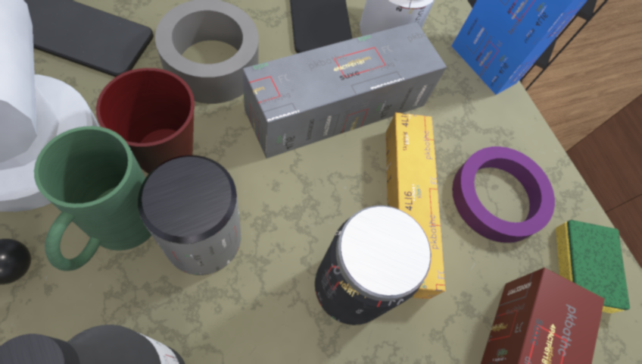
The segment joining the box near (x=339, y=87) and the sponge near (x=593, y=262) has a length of 31 cm.
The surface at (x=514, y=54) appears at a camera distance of 51 cm.
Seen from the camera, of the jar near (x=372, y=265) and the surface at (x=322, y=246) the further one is the surface at (x=322, y=246).
